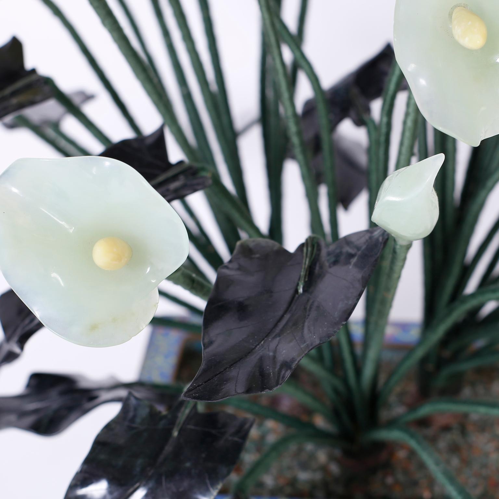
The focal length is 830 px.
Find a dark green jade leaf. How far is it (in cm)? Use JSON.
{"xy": [279, 310], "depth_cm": 31.0}
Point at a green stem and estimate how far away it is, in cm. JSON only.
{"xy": [322, 121], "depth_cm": 43.5}
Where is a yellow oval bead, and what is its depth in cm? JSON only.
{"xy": [468, 29], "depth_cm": 28.2}
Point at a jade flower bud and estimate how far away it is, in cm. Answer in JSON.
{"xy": [409, 201], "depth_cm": 27.7}
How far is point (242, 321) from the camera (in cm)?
30.5
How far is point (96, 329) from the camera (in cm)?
29.1
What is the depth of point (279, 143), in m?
0.52
